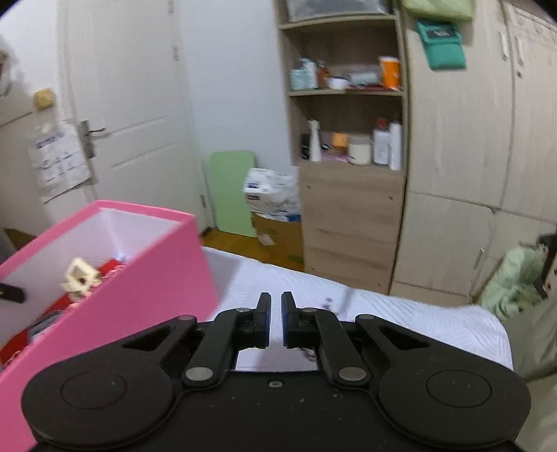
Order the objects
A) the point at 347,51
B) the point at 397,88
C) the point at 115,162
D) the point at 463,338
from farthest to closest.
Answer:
the point at 115,162
the point at 347,51
the point at 397,88
the point at 463,338

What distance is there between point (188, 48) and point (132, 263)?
5.910 ft

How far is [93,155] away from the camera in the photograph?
1.073m

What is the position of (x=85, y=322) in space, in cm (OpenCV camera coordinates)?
(-12.6, 5.8, 13.5)

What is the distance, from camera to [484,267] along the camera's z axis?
0.816 meters

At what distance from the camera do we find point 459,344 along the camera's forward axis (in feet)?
0.613

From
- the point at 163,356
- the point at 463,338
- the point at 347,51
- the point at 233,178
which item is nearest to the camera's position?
the point at 163,356

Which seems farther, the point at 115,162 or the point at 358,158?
the point at 115,162

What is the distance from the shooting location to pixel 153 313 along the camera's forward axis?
19.0 cm

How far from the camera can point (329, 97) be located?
42.80 inches

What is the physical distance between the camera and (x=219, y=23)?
45.77 inches

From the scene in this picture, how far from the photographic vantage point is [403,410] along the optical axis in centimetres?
4.0

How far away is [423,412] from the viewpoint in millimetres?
38

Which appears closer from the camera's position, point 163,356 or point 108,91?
point 163,356

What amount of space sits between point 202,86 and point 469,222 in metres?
1.677

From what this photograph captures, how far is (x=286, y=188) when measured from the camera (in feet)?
4.280

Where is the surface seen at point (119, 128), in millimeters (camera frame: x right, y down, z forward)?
(-856, -607, 1174)

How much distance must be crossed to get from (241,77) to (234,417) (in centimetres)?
162.1

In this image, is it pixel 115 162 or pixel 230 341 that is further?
pixel 115 162

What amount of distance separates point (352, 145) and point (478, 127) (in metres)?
0.534

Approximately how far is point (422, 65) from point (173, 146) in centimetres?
146.9

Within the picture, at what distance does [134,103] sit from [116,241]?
1.313 m

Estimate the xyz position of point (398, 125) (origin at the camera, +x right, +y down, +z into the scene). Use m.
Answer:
(0.481, -0.432, 0.853)
